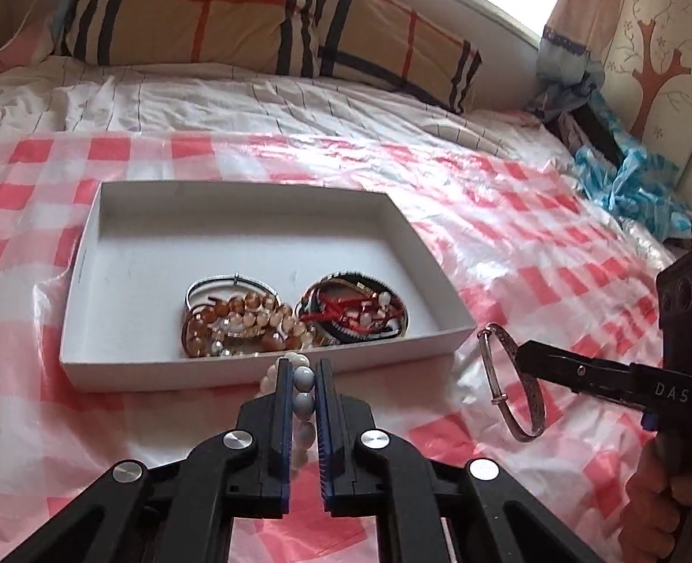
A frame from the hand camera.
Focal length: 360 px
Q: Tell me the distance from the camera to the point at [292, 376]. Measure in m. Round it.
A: around 0.11 m
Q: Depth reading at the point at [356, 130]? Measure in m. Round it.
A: around 0.65 m
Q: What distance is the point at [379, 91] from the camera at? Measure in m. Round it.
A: around 0.79 m
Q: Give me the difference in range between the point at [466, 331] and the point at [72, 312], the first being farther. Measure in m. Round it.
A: around 0.11 m
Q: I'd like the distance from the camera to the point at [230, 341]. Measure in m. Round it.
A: around 0.22 m
